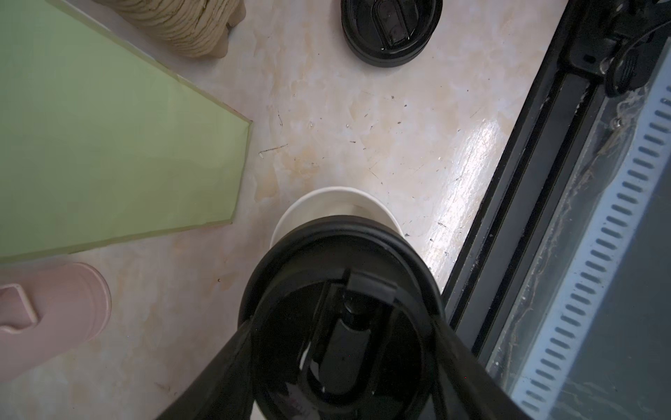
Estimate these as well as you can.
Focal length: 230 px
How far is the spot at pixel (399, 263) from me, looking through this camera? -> Roughly 9.4 cm
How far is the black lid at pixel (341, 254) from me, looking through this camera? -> Roughly 8.5 cm
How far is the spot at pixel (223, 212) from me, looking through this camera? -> Roughly 24.2 cm
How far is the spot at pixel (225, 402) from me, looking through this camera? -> Roughly 5.9 cm
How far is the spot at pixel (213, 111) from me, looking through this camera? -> Roughly 19.5 cm
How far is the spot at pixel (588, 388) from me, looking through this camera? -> Roughly 22.6 cm
